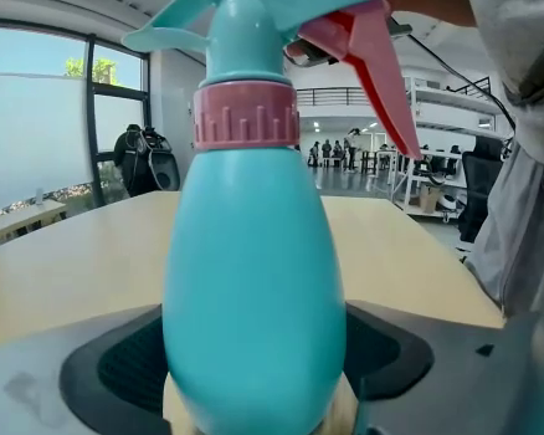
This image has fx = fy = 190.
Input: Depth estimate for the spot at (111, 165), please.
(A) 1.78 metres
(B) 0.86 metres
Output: A
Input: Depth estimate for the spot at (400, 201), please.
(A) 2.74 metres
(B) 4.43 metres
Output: A
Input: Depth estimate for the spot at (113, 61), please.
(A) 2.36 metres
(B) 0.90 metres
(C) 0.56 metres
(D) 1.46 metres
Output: D
